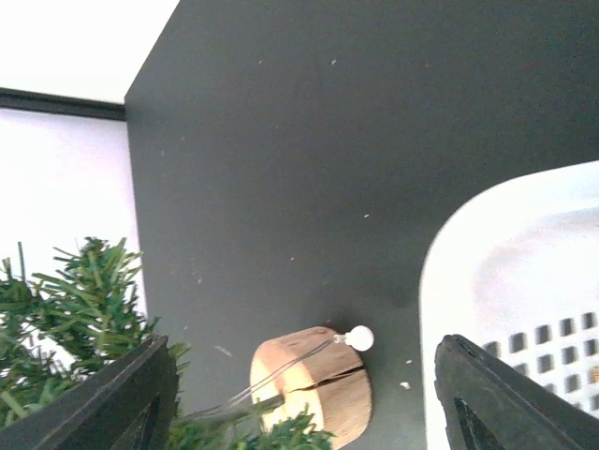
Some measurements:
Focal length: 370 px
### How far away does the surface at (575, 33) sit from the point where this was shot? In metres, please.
0.168 m.

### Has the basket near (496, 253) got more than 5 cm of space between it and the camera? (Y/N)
Y.

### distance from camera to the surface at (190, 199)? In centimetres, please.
52.4 cm.

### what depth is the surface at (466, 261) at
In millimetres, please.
110 mm.

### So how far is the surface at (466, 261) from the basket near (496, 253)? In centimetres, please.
0.9 cm.

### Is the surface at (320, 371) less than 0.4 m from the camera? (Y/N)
Y.

